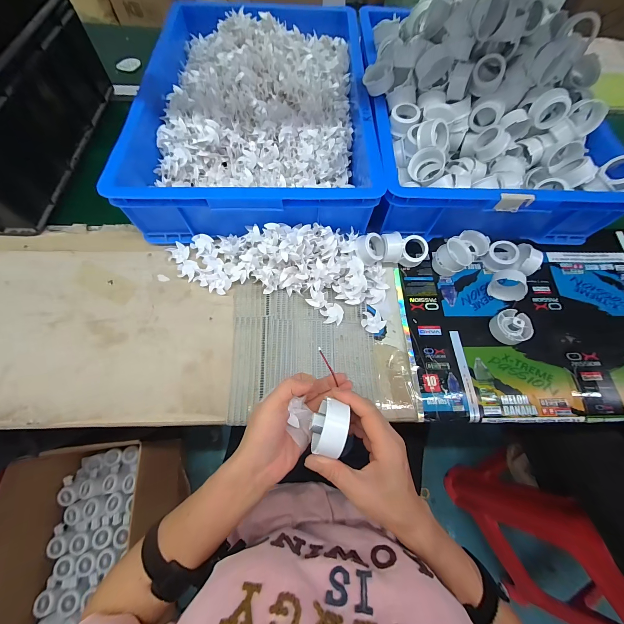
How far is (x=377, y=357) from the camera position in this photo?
424 millimetres

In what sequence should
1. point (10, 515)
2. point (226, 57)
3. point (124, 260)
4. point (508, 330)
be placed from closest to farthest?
1. point (508, 330)
2. point (124, 260)
3. point (226, 57)
4. point (10, 515)

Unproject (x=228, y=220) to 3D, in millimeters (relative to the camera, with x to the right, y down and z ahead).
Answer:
(-148, -163, 478)

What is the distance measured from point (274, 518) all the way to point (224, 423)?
16.4cm

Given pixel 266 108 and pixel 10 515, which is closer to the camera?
pixel 266 108

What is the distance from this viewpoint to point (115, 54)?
72.8cm

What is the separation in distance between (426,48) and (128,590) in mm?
813

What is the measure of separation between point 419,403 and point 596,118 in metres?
0.567

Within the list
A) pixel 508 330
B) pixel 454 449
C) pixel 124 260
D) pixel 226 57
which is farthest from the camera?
pixel 454 449

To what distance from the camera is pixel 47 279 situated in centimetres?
45.7

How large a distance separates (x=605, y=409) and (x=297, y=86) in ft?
2.493

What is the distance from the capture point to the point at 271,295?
0.457 meters

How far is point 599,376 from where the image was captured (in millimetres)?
410

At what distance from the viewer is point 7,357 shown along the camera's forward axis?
1.322 feet

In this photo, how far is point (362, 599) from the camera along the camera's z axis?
19.6cm

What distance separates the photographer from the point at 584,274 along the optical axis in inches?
19.35

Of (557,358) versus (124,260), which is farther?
(124,260)

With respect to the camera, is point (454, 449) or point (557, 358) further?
point (454, 449)

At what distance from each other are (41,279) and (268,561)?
548 mm

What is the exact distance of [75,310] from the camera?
439 millimetres

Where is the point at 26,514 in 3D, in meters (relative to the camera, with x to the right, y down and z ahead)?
(-0.766, 0.543, 0.723)

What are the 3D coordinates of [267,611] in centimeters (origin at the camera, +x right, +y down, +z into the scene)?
(-3.0, 19.9, 17.9)

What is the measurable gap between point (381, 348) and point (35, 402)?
50.5cm
